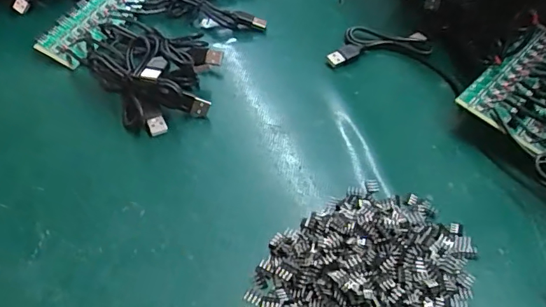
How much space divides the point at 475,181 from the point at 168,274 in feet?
0.685

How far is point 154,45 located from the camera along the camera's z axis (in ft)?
1.226

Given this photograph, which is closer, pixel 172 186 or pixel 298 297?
pixel 298 297

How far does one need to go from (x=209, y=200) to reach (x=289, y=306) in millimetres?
90

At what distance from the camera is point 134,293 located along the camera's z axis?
26.5 cm

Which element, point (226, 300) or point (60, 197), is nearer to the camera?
point (226, 300)

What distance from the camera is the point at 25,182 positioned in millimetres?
321

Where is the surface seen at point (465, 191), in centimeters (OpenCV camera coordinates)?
(12.8, 2.5, 31.8)

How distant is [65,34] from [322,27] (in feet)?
0.752

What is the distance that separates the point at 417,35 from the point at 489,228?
0.635 ft

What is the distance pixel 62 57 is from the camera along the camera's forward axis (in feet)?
1.299

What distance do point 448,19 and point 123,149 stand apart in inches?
11.33

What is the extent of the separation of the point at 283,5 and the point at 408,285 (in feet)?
1.029

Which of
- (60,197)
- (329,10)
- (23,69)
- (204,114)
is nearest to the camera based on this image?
(60,197)

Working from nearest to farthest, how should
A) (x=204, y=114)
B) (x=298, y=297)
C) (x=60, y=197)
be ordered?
(x=298, y=297) → (x=60, y=197) → (x=204, y=114)

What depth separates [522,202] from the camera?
0.310 meters

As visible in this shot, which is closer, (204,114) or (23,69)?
(204,114)

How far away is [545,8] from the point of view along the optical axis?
15.34 inches

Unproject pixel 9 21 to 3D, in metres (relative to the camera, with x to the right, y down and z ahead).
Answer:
(-0.245, -0.123, 0.444)

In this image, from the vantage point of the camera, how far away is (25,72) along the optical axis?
1.310 ft

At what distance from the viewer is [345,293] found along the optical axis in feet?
0.852

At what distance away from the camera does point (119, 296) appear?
26.4cm

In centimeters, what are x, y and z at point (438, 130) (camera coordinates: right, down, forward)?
(12.4, -1.7, 35.6)
